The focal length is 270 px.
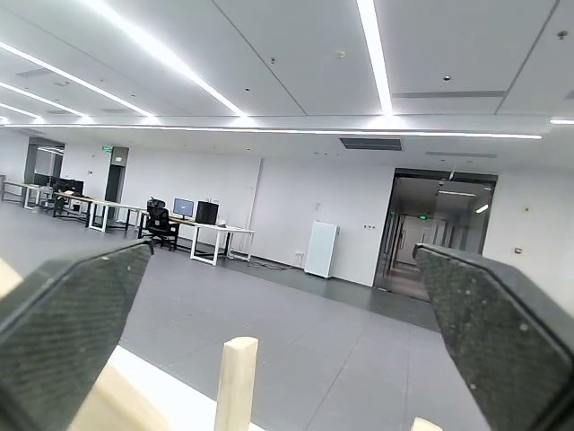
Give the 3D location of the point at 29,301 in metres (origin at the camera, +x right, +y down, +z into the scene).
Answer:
(-0.048, 0.013, 0.050)

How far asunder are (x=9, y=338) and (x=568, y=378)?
0.306ft

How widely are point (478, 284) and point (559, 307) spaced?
0.047 ft

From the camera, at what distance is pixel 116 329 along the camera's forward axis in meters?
0.08

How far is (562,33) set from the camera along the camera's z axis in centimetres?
167.5

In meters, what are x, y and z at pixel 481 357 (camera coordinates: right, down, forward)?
(0.045, 0.029, 0.063)

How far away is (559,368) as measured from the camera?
0.04 meters

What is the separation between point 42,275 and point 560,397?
10.0cm

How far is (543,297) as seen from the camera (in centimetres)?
5.5

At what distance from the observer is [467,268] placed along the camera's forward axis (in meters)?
0.07

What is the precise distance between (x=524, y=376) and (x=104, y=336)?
0.10 metres

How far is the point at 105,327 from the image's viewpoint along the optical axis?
0.233 ft

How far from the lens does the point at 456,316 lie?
7.3 centimetres

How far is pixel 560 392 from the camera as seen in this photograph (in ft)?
0.15

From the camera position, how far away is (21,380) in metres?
0.05

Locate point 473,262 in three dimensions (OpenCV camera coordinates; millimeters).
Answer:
(46, 8, 67)

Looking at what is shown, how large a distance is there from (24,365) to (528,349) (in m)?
0.09
